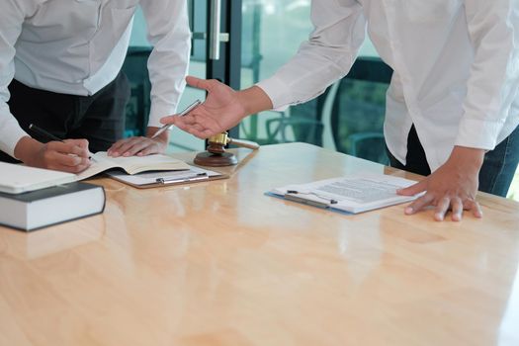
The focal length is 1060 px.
The camera is separated from the clipboard at pixel [166, 177] by 230 centimeters.
From where the picture was taken, the pen at pixel [50, 135] is about 235 centimeters away.
From where the picture was taken, the shirt cuff at pixel [478, 133] is about 218 centimeters away.
The depth of point [224, 269] is 178 centimeters.
From where the picture was taken, the document on clipboard at pixel [348, 193] is about 220 centimeters away.
Of the open notebook at pixel [131, 164] and point [206, 254], the camera is farther from the open notebook at pixel [131, 164].
